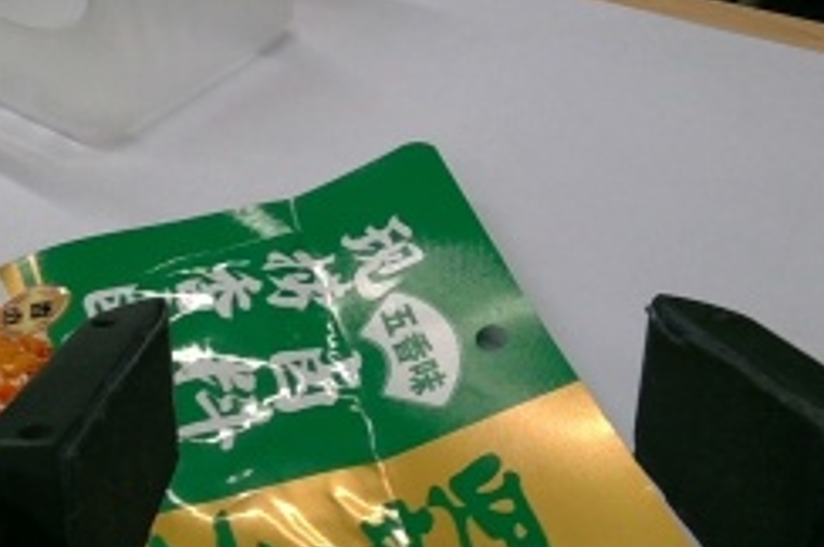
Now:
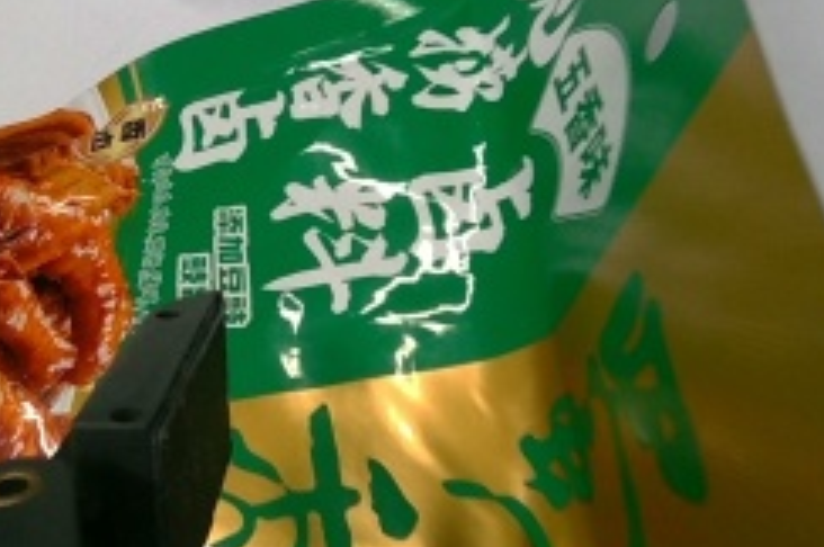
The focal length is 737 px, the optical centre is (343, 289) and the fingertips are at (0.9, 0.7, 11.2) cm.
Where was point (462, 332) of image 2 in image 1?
[313, 455]
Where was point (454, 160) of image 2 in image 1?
[299, 342]
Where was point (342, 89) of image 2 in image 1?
[215, 290]
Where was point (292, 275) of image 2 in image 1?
[190, 424]
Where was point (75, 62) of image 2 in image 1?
out of view
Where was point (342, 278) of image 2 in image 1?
[227, 426]
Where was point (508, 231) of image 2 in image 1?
[341, 394]
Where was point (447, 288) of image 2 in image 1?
[302, 429]
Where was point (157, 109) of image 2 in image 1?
[61, 294]
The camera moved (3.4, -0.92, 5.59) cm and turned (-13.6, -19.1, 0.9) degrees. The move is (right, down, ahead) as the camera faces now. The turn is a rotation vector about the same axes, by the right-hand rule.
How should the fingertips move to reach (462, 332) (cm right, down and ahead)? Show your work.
In image 1: (313, 455)
Lens distortion: small
With the camera's turn undone = (313, 455) rotated by (13.6, 19.1, -0.9) degrees = (565, 277)
Disparity in x = 565 - 462 = 103 px
Pixels from centre = 565 - 343 = 222 px
Depth = (focal length * move right - pixels from centre * move ahead) / disparity = (737 * 3.4 - 222 * 5.59) / 103 = (2505.8 - 1240.98) / 103 = 1264.82 / 103 = 12.3 cm
Right of the camera = (x - centre x) * depth / focal length = (462 - 343) * 12.3 / 737 = 2.0 cm
Down from the camera = (y - centre y) * depth / focal length = (332 - 289) * 12.3 / 737 = 0.7 cm
From the fingertips = (right, down, depth) - fingertips = (2.0, 0.7, 12.3) - (0.9, 0.7, 11.2) = (1.1, 0.0, 1.1) cm
Between the fingers? maybe
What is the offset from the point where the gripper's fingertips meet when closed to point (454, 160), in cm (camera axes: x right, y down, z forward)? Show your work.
In image 1: (299, 342)
Lens distortion: small
With the camera's turn undone = (299, 342) rotated by (13.6, 19.1, -0.9) degrees = (552, 162)
Disparity in x = 552 - 454 = 98 px
Pixels from centre = 552 - 343 = 209 px
Depth = (focal length * move right - pixels from centre * move ahead) / disparity = (737 * 3.4 - 209 * 5.59) / 98 = (2505.8 - 1168.31) / 98 = 1337.49 / 98 = 13.6 cm
Right of the camera = (x - centre x) * depth / focal length = (454 - 343) * 13.6 / 737 = 2.0 cm
Down from the camera = (y - centre y) * depth / focal length = (160 - 289) * 13.6 / 737 = -2.4 cm
From the fingertips = (right, down, depth) - fingertips = (2.0, -2.4, 13.6) - (0.9, 0.7, 11.2) = (1.1, -3.1, 2.4) cm
Between the fingers? no
